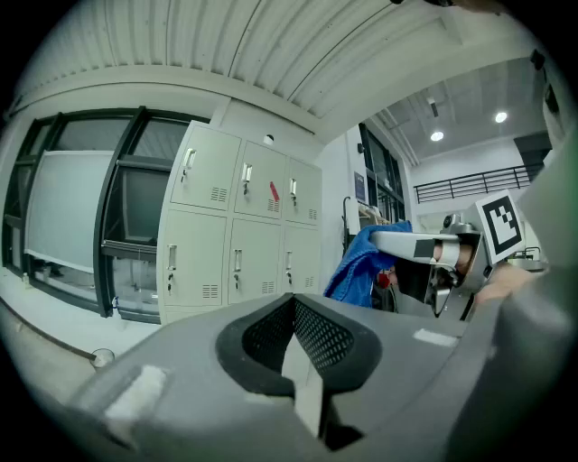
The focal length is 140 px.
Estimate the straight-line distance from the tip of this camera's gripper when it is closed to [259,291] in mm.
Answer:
635

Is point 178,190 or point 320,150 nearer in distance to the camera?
point 178,190

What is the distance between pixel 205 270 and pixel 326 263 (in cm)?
127.2

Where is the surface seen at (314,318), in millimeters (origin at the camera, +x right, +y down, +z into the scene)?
(16, 62, 83)

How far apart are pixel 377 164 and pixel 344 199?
326.8 cm

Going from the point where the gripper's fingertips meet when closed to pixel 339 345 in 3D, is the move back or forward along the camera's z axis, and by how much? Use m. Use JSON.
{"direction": "back", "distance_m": 0.049}

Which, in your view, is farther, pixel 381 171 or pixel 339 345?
pixel 381 171

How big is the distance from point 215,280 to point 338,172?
1862 millimetres

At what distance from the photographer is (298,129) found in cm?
145.1

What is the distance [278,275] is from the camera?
2.380 feet

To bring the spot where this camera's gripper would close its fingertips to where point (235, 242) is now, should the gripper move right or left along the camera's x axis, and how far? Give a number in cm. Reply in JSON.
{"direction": "left", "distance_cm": 27.2}

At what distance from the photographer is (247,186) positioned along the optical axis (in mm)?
661

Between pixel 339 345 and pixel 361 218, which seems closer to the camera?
pixel 339 345

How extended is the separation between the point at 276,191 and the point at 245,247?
0.352 m

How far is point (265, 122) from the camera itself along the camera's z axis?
4.039 ft

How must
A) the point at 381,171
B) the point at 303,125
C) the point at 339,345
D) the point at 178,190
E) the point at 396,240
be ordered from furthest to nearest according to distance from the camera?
the point at 381,171, the point at 303,125, the point at 178,190, the point at 396,240, the point at 339,345

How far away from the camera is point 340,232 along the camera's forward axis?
167.2cm

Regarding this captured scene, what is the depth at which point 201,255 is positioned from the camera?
52.4 centimetres

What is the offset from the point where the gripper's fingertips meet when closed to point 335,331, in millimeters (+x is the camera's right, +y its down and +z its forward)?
(17, 6, -44)

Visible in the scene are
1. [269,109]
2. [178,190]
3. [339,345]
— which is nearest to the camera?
[339,345]

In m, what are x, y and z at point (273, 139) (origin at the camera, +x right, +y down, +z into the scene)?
(-0.118, -0.582, 0.788)

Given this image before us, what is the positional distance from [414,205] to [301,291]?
20.460 ft

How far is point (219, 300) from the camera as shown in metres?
0.546

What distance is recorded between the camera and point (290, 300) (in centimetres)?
10.2

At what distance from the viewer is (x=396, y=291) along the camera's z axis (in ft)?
4.775

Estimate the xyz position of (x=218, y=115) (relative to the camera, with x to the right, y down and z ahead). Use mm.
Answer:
(-676, -1054, 949)

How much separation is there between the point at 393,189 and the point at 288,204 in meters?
4.543
